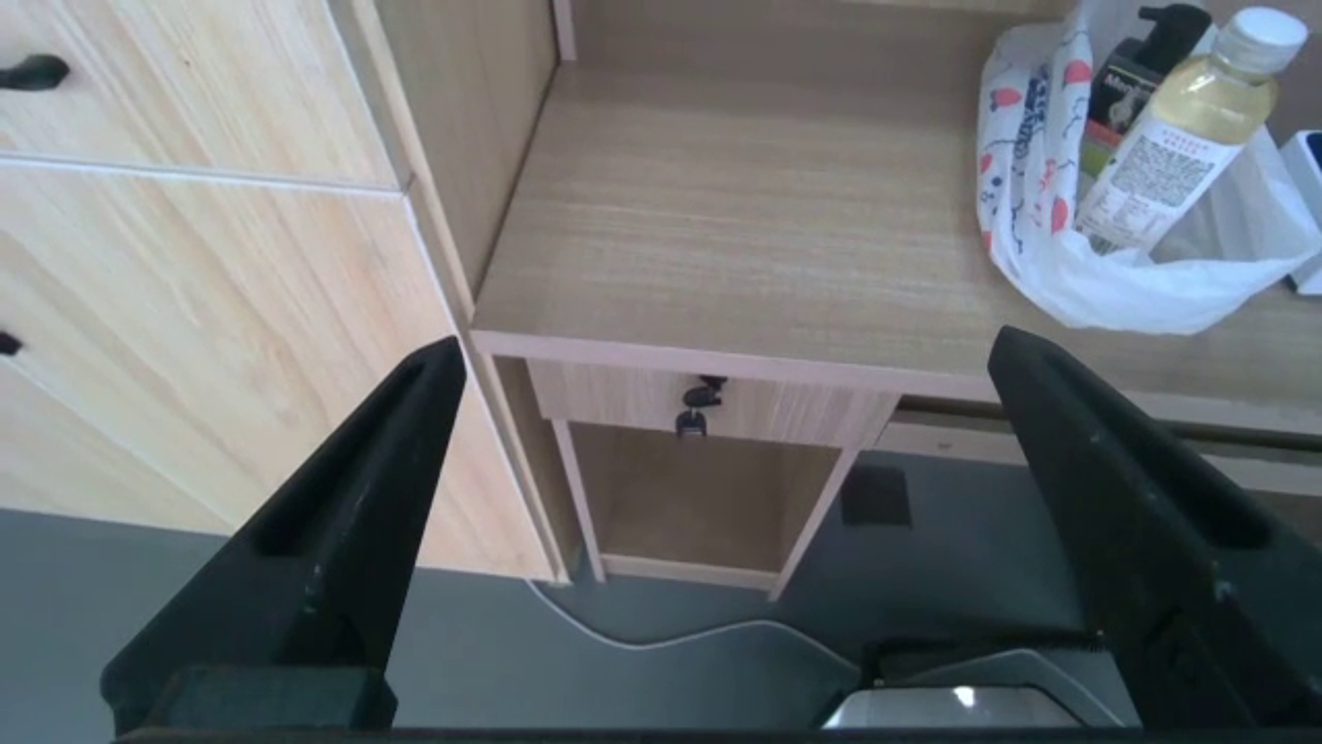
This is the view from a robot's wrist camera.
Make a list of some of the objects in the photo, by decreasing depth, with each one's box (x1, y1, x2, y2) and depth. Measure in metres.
- wooden cabinet: [0, 163, 549, 577], 0.538 m
- white plastic bag: [977, 0, 1322, 335], 0.425 m
- clear plastic bottle: [1076, 8, 1308, 254], 0.407 m
- wooden cabinet: [0, 0, 403, 186], 0.339 m

